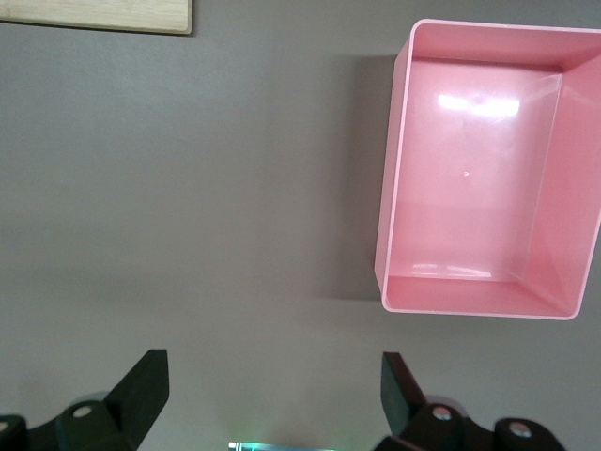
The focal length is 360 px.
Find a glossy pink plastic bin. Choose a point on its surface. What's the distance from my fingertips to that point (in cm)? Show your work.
Where the fingertips would meet: at (278, 359), depth ≈ 16.4 cm
Glossy pink plastic bin: at (483, 168), depth ≈ 50.0 cm
Forward = object depth - fingertip depth = 50.0 - 16.4 = 33.6 cm
Right of the fingertips ≈ 26.0 cm
Down from the fingertips ≈ -14.0 cm
Straight-line distance = sqrt(forward^2 + right^2 + down^2) = sqrt(33.6^2 + 26.0^2 + (-14.0)^2) = 44.7 cm
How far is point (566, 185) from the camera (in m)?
0.46
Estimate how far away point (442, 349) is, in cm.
55.8
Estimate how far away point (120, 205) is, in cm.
51.1
